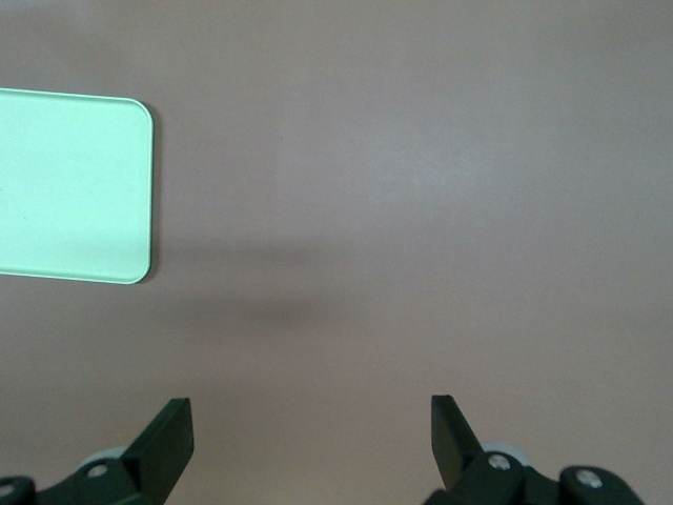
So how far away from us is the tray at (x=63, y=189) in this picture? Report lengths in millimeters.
Estimated at 592 mm.
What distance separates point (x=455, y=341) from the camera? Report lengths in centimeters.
60.9 cm.
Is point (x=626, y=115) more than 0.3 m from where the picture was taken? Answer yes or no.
yes
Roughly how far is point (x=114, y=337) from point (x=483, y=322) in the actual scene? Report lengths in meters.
Approximately 0.563 m.
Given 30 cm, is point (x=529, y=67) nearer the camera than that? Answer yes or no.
no
